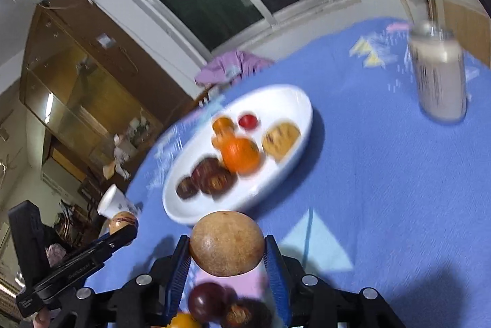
Quick check: is the tan round fruit at (x=227, y=241) more than 2.2 centimetres wide? Write 1 for yes and 0 for no.
Answer:
1
Work out the camera-relative left/right, up/down and forward/back move that takes the white plate at (x=278, y=103) to the spot where the tan round fruit at (x=227, y=241) is.
Answer:
Left by 7.8 centimetres, down by 15.8 centimetres and back by 19.5 centimetres
